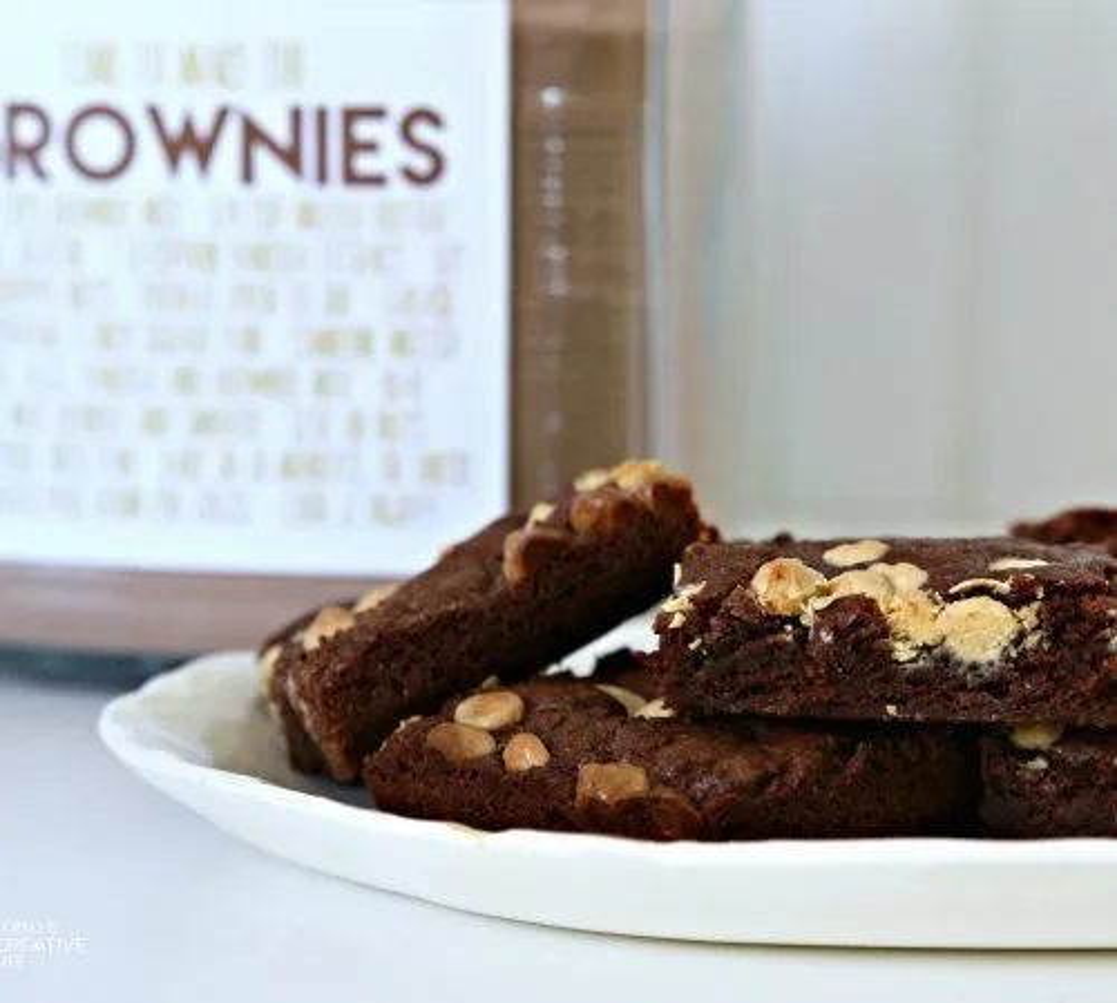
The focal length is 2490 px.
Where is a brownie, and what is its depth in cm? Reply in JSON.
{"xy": [664, 771], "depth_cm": 26.4}
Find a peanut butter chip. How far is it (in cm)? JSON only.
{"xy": [977, 628], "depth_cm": 26.4}
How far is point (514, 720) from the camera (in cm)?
28.3
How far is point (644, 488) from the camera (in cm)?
31.0
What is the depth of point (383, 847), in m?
0.264
